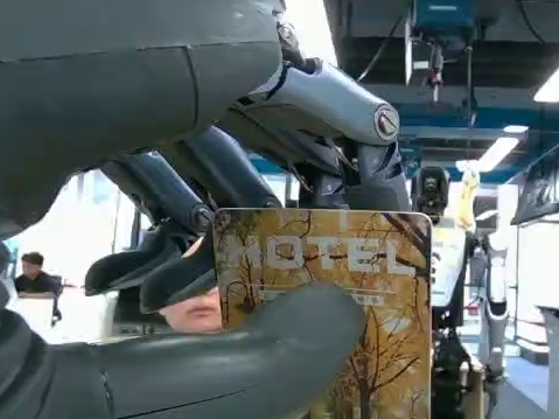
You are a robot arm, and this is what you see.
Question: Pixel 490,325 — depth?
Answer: 1.77 m

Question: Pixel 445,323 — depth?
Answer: 1.83 m

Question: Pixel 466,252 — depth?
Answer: 1.76 m

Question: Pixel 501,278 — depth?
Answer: 1.79 m

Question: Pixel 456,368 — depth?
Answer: 1.79 m

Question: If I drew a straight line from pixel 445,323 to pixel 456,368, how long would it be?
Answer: 0.17 m

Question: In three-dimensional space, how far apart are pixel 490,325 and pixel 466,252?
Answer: 0.30 m

